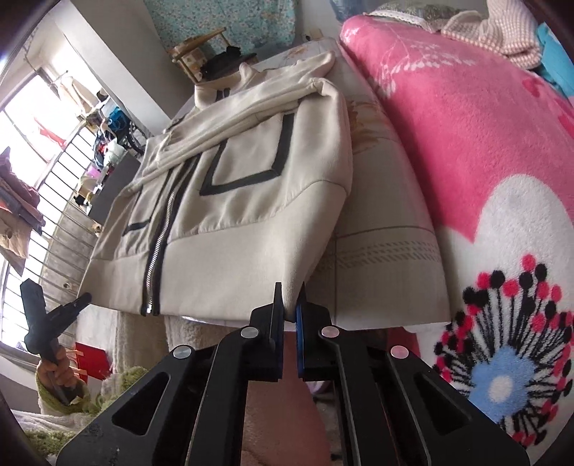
Q: How far back from the lens is point (x=144, y=132)? Use m. Digits only.
A: 1.503
Q: please estimate depth for point (x=333, y=201)
Use m. Digits only.
A: 0.139
Q: Estimate the camera's range to point (x=333, y=118). Use m. Digits only.
A: 0.188
Q: point (x=369, y=166) further from lens than point (x=158, y=143)
Yes or no?
A: No
Q: Which lies at the greater depth: point (x=463, y=307) or point (x=177, y=91)?
A: point (x=177, y=91)
Q: What's the straight distance from point (x=333, y=201) over to point (x=333, y=118)? Use m. Digits only.
A: 0.103
